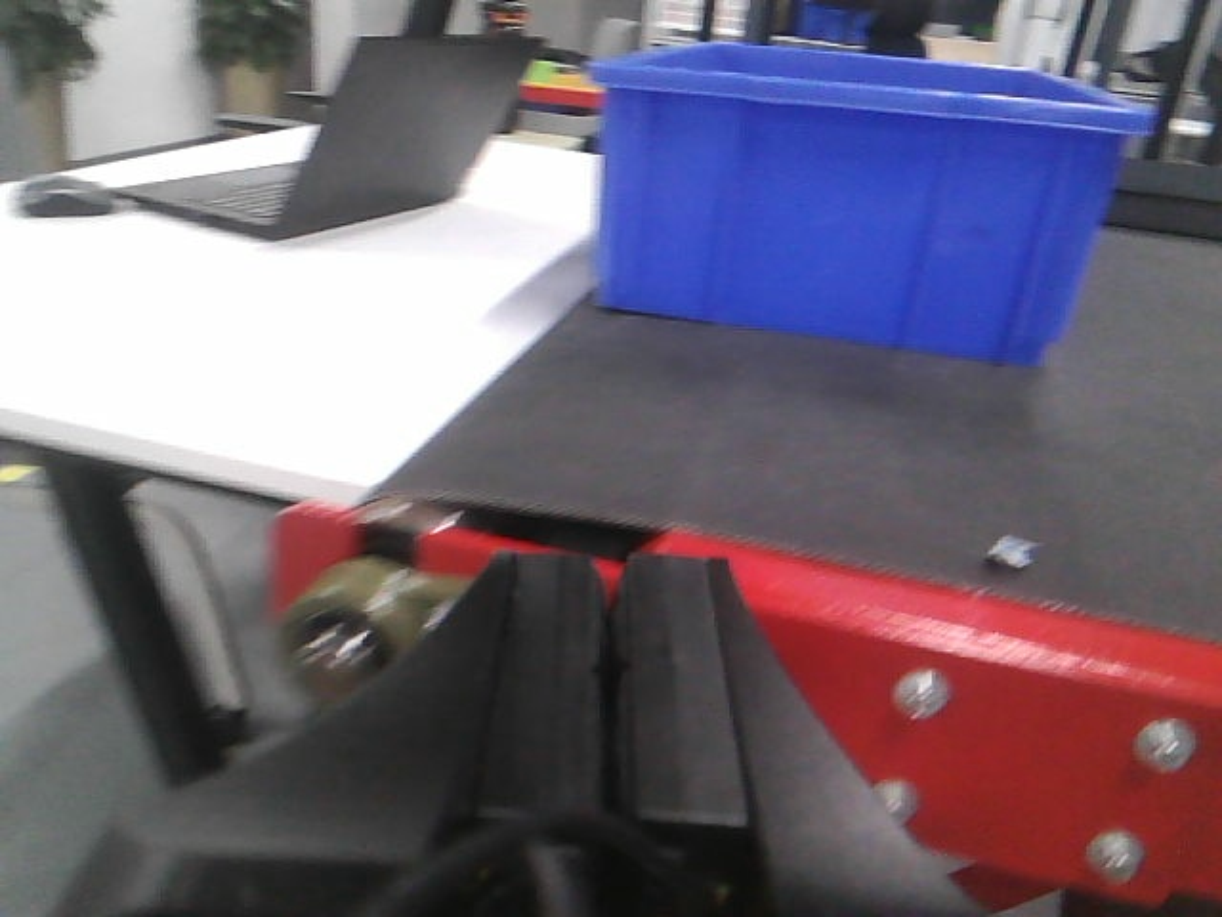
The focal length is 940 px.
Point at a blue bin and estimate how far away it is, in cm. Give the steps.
Location: (860, 190)
Edges: (603, 163), (1099, 227)
Size in the image = √((1099 - 603)² + (227 - 163)²) = 500 px
Real size ≈ 32.1 cm
Distance = focal length · real size / size in the image = 940 · 32.1 / 500 = 60.3 cm
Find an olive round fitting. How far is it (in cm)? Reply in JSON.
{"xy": [354, 619], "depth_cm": 35.6}
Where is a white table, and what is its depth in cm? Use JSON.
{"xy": [230, 342], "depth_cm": 63.8}
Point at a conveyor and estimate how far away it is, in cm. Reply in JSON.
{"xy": [823, 449], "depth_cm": 50.9}
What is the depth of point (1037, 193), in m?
0.60
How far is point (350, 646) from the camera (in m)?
0.35
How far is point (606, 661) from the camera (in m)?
0.10
